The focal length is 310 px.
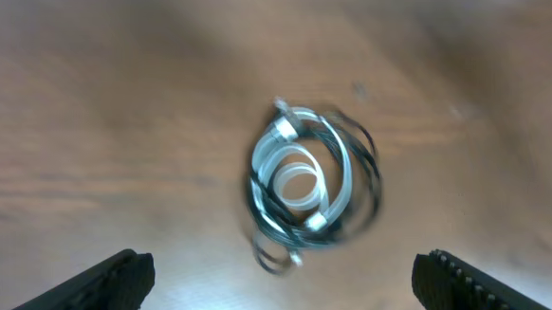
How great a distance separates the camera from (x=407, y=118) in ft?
1.40

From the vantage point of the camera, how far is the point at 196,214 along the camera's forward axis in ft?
1.01

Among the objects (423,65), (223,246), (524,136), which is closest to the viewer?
(223,246)

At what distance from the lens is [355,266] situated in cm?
36.2

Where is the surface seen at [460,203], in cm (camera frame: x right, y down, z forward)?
(27.0, 7.1, 43.9)

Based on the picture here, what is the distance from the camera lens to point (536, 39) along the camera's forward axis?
57.4 cm

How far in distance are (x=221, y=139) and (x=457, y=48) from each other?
414mm

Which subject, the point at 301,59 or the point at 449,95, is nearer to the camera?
the point at 301,59

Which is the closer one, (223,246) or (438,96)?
(223,246)

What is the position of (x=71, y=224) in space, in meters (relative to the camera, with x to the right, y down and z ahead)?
(-0.178, 0.061, 0.271)

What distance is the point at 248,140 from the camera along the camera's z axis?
340 millimetres

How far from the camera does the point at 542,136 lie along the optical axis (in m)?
0.54

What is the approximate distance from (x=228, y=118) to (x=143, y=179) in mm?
105

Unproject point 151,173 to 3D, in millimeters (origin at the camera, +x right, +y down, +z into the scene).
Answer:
(-120, 18, 300)

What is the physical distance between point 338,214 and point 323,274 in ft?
0.23

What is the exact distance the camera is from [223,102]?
336 mm

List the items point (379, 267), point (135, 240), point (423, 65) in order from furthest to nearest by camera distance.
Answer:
1. point (423, 65)
2. point (379, 267)
3. point (135, 240)

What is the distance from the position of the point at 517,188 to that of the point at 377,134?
288 mm

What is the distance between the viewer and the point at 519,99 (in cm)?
52.7

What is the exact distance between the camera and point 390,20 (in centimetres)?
44.3

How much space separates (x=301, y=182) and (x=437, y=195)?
0.21m

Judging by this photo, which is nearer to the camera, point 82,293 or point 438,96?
point 82,293

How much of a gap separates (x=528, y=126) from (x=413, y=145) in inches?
10.93
